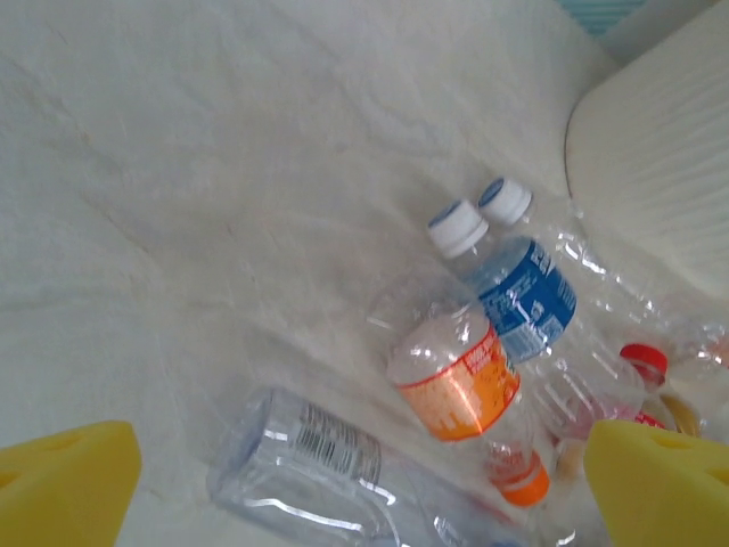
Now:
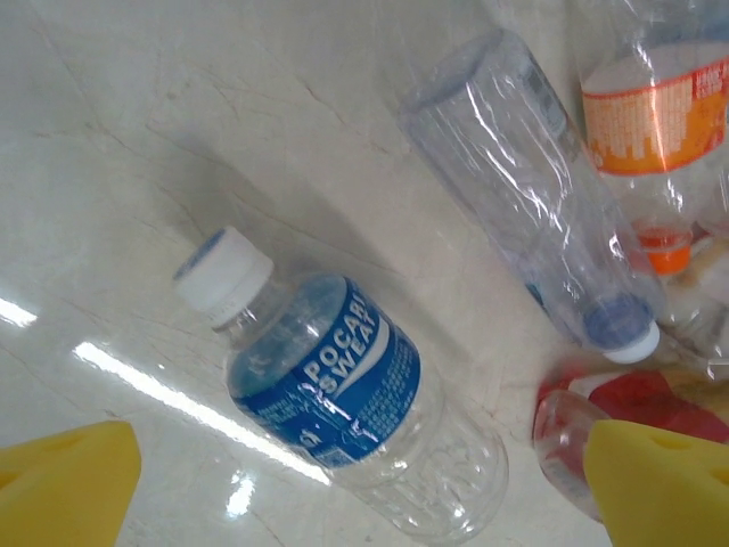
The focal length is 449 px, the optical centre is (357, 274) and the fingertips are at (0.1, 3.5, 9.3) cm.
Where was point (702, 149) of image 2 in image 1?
[502, 404]
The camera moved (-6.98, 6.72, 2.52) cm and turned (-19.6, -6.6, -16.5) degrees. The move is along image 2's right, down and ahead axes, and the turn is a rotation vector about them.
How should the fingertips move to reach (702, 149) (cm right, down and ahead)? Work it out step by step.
Match in image 1: (502, 404)
Lens distortion: small
Corrected for the turn = (502, 404) rotated by (19.6, 6.6, 16.5) degrees = (530, 293)
Disparity in x = 530 - 702 = -172 px
Pixels from centre = 530 - 357 = 173 px
Depth = (focal length * move right - pixels from centre * move ahead) / disparity = (449 * (-6.98) - 173 * 2.52) / (-172) = (-3134.02 - 435.96) / (-172) = -3569.98 / (-172) = 20.8 cm
Right of the camera ≈ 16.2 cm
Down from the camera ≈ -5.9 cm
Offset = (right, down, depth) - fingertips = (16.2, -5.9, 20.8) - (0.1, 3.5, 9.3) = (16.1, -9.4, 11.5) cm
Would the fingertips close on that exact spot? no
